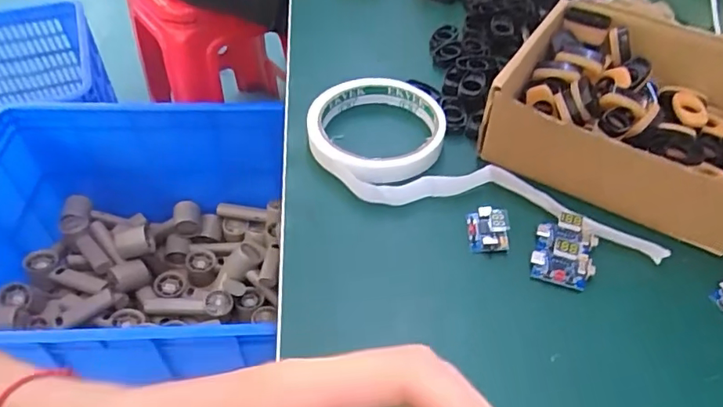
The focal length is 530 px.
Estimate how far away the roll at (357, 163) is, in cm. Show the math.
Edge pixels: (306, 129), (446, 129)
True size ≈ 9.4 cm
Size in pixels = 446 − 306 = 140 px
Depth = focal length × true size ÷ size in pixels = 530 × 9.4 ÷ 140 = 35.6 cm
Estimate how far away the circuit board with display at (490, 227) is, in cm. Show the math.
Edge pixels: (488, 206), (488, 254)
True size ≈ 2.8 cm
Size in pixels = 254 − 206 = 48 px
Depth = focal length × true size ÷ size in pixels = 530 × 2.8 ÷ 48 = 30.9 cm
